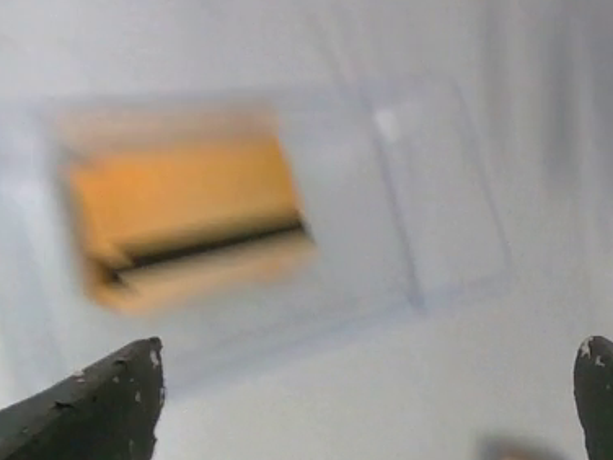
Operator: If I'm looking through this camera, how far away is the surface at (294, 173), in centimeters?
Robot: 33.1
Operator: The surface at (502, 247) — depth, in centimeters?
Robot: 40.0
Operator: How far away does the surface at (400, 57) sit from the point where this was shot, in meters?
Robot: 0.386
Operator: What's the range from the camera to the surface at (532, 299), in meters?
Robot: 0.405
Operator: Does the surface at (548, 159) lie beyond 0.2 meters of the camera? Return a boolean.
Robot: True
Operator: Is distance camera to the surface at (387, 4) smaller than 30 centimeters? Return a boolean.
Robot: False
